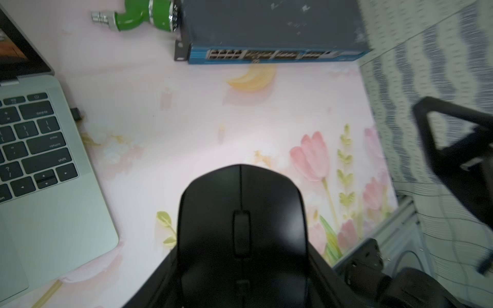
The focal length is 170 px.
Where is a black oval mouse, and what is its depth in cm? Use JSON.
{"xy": [269, 265], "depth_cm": 7.0}
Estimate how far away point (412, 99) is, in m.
0.451
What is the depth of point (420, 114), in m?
0.161
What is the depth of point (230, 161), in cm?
29.4
